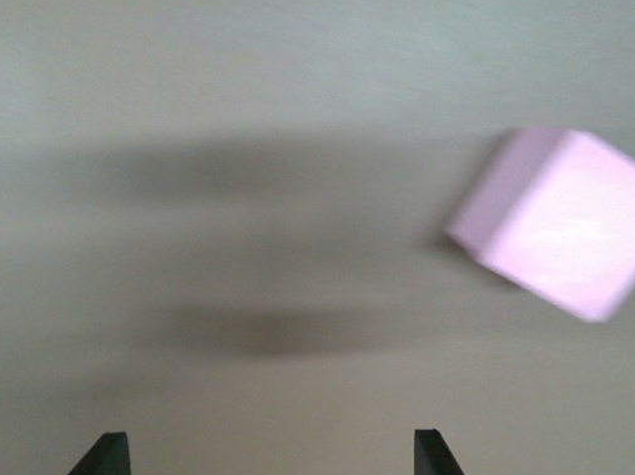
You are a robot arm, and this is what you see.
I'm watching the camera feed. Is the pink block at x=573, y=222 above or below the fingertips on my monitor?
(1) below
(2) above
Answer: (2) above
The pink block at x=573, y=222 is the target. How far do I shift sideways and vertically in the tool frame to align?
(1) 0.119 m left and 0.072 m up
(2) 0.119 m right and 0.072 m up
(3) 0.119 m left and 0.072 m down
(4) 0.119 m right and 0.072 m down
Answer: (2) 0.119 m right and 0.072 m up
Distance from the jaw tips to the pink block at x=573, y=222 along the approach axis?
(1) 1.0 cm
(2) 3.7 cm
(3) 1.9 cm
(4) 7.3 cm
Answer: (2) 3.7 cm
